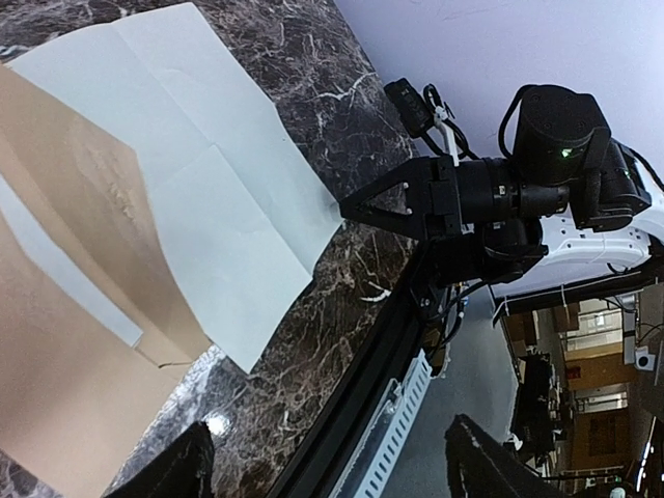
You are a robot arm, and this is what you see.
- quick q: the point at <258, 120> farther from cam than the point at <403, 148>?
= No.
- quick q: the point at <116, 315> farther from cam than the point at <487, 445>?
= Yes.
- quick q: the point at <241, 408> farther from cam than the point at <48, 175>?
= Yes.
